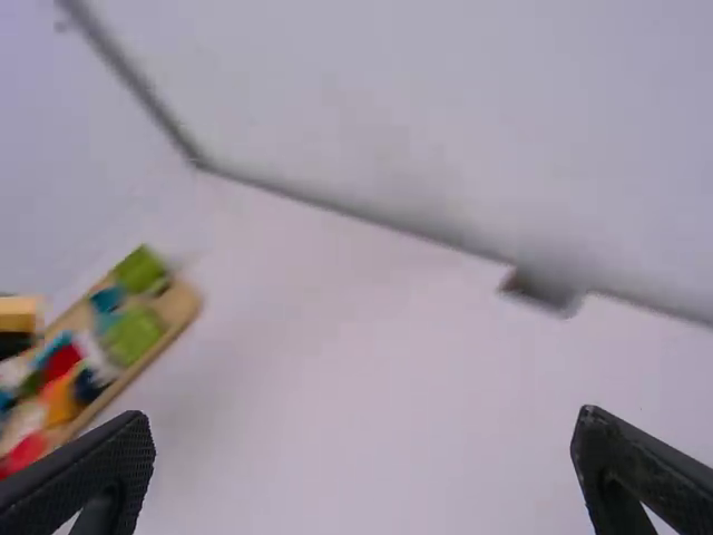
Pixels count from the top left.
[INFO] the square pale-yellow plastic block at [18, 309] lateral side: Left
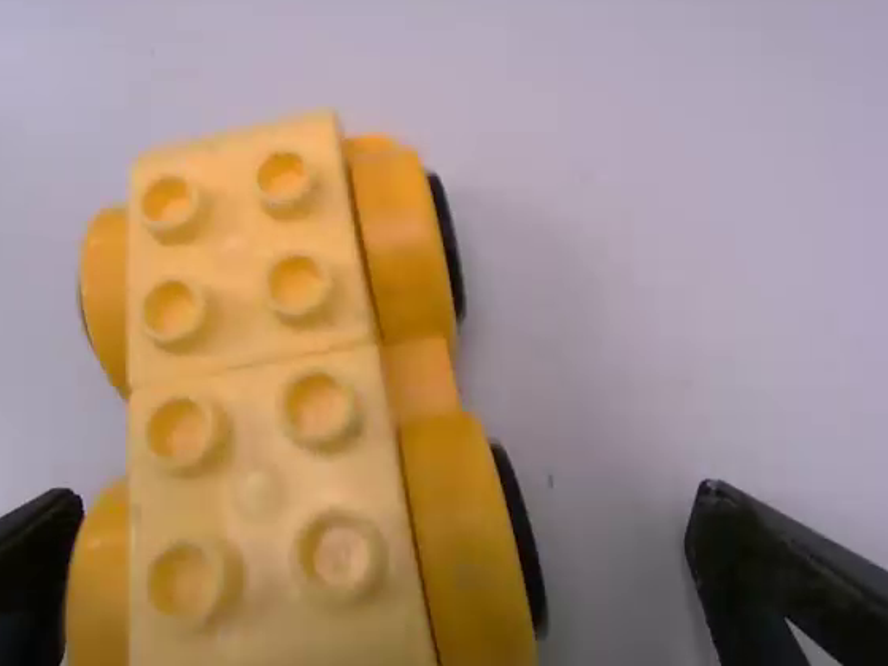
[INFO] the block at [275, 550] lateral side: Left
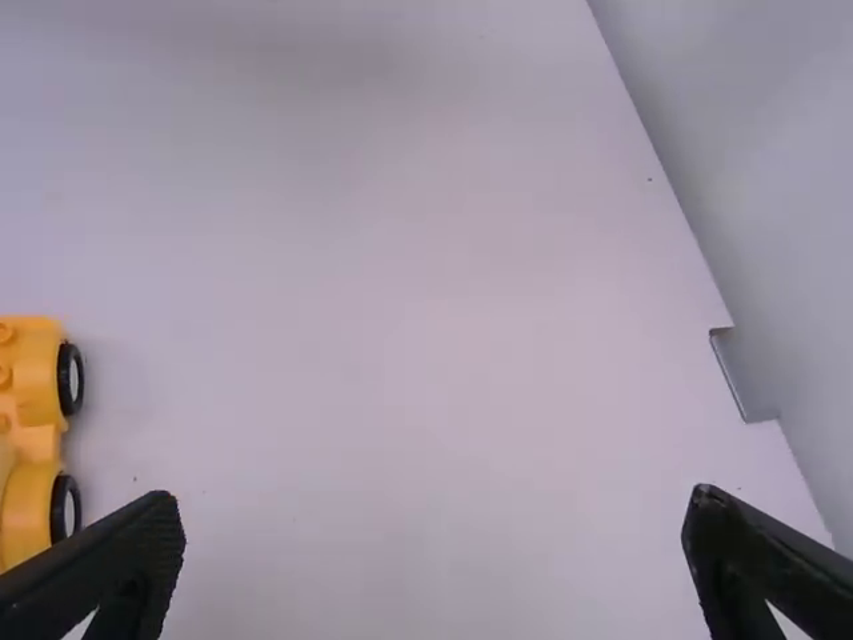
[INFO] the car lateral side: Left
